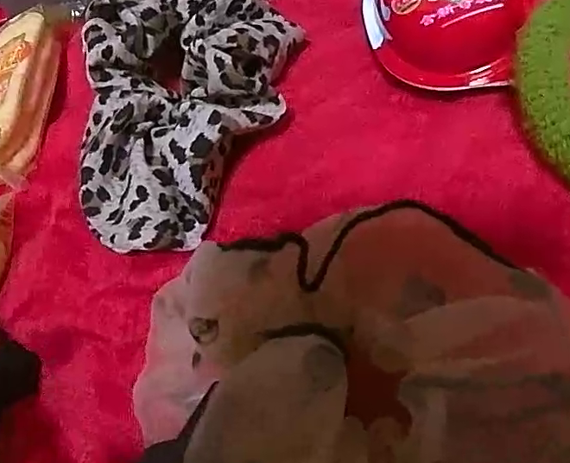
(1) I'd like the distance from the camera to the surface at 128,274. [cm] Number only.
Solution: 14.9
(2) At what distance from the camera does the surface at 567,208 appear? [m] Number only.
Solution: 0.122
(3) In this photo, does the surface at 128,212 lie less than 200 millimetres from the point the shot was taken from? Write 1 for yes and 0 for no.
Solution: 1
